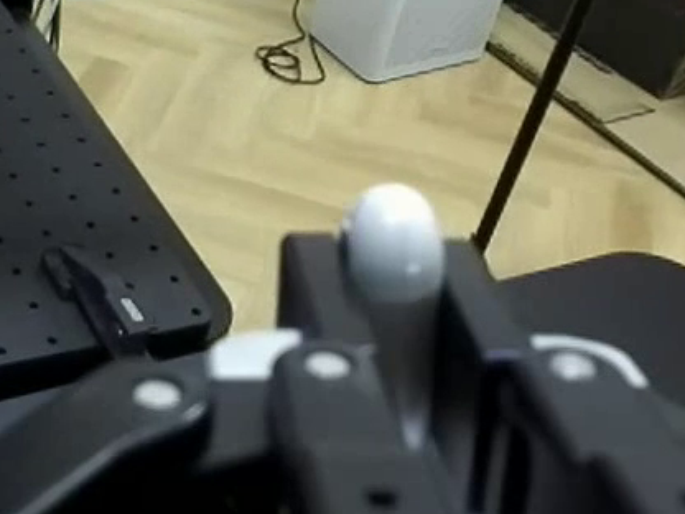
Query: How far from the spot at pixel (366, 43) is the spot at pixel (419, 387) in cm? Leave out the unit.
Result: 232.9
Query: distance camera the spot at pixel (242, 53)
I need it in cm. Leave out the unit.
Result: 243.9
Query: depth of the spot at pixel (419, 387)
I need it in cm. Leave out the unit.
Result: 16.1
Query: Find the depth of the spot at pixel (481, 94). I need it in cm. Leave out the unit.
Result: 254.3
